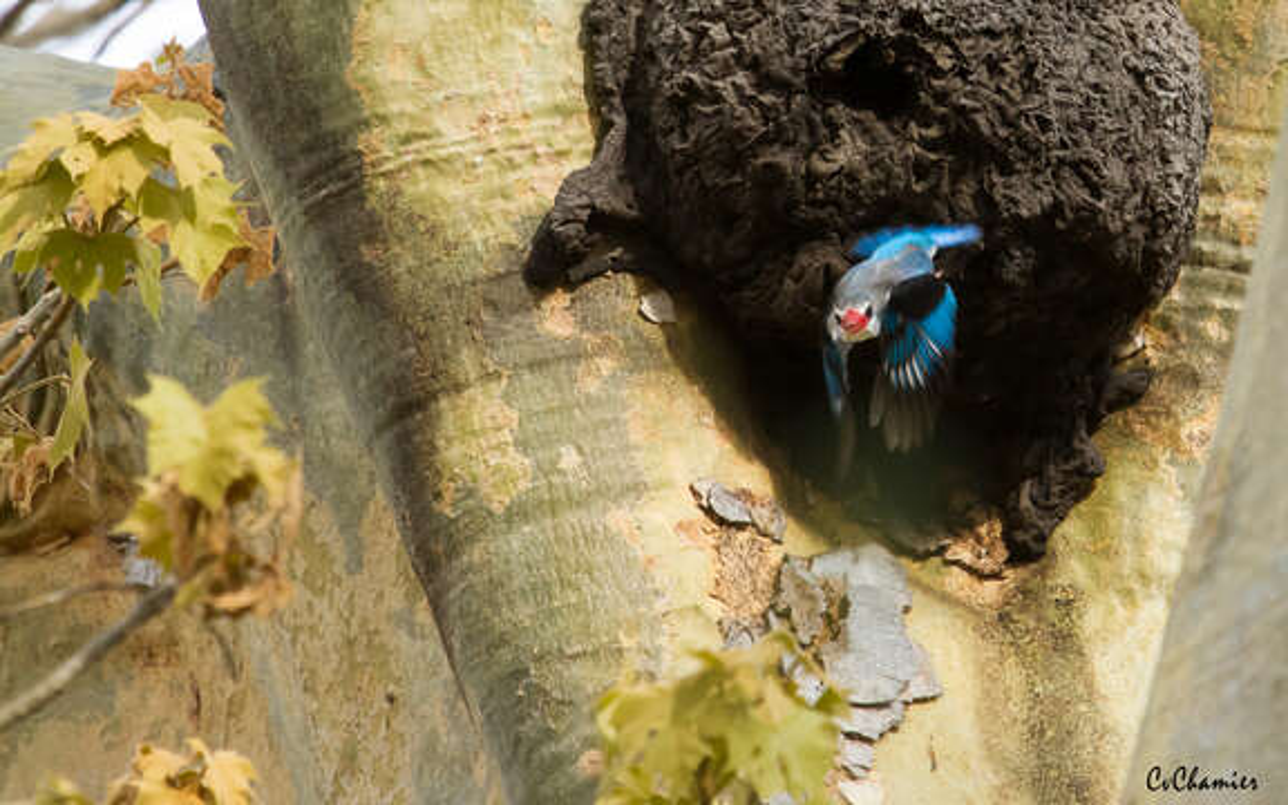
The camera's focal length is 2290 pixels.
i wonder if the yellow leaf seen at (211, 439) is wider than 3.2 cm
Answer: Yes.
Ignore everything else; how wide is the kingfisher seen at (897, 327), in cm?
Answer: 9.1
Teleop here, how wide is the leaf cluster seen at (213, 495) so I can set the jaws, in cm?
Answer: 11.0
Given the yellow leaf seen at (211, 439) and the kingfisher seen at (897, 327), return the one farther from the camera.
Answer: kingfisher
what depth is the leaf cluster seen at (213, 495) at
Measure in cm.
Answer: 107.6
